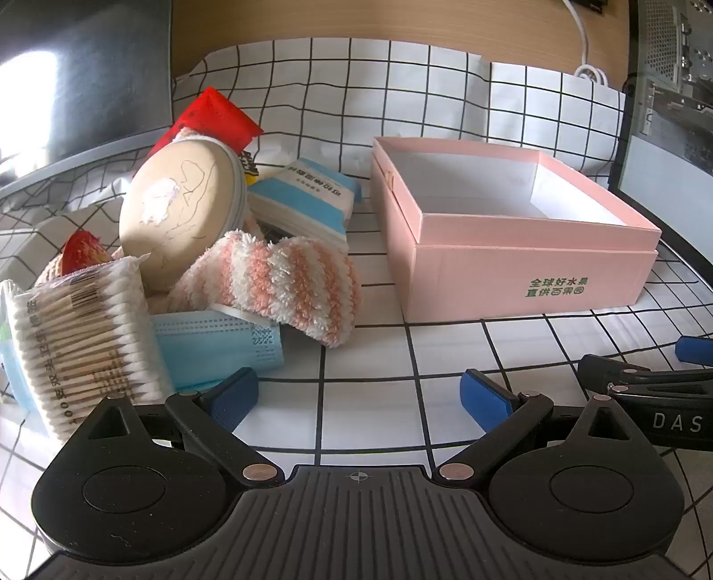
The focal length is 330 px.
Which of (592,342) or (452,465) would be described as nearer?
(452,465)

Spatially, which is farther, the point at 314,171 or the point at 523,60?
the point at 523,60

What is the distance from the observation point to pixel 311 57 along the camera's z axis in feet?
1.079

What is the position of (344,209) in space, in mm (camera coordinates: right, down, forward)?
(-10, -62, 237)

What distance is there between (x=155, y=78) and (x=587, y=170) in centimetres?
52.2

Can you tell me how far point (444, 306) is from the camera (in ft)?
0.611

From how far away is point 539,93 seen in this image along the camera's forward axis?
1.038ft

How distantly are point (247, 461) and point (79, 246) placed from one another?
0.164 meters

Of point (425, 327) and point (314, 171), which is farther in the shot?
point (314, 171)

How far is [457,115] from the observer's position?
1.135ft

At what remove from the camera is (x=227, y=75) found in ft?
1.093

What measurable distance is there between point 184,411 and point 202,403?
13 millimetres

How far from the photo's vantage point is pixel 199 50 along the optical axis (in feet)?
1.030

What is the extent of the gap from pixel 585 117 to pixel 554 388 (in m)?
0.369

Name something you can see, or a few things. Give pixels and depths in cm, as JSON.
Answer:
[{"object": "striped sock", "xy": [285, 285], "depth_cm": 13.6}, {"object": "round pouch", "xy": [182, 209], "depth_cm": 17.1}]

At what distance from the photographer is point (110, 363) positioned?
110 mm

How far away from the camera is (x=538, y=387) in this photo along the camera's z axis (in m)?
0.155

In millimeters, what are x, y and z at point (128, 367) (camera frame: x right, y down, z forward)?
(-96, 30, 114)
